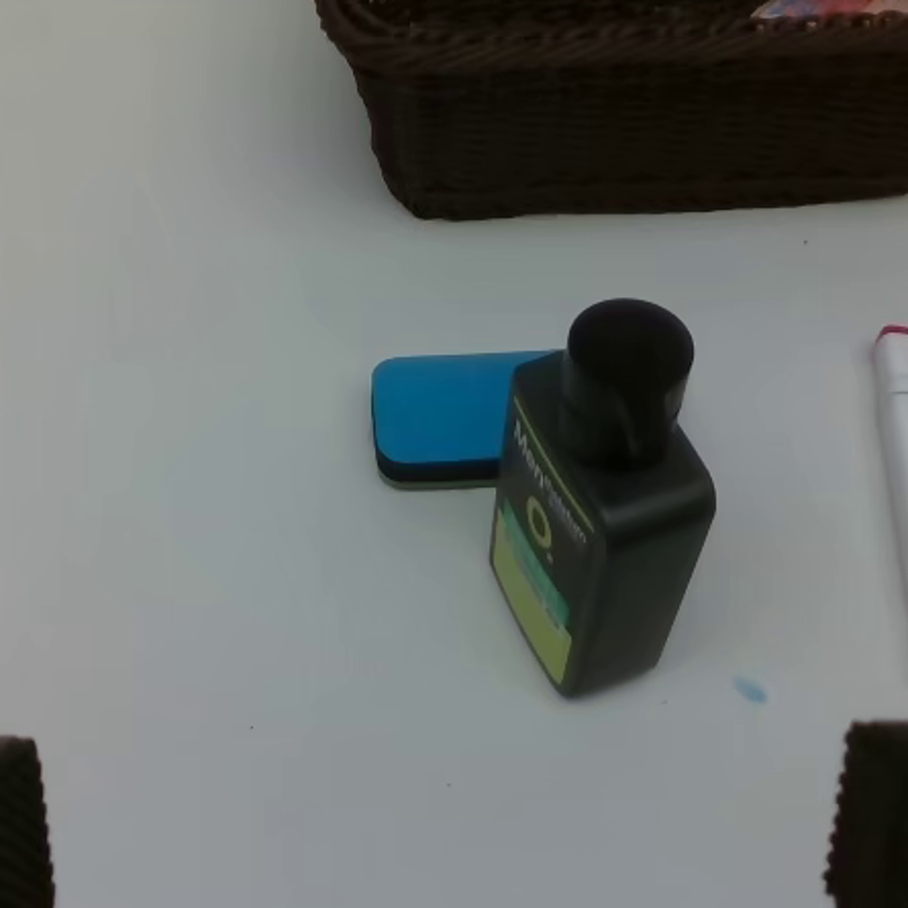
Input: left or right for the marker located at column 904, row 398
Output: right
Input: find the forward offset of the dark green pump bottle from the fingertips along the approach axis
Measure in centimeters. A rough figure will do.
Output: 19 cm
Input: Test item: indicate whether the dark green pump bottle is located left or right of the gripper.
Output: right
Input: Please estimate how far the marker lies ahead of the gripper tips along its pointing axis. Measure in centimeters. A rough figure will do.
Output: 33 cm
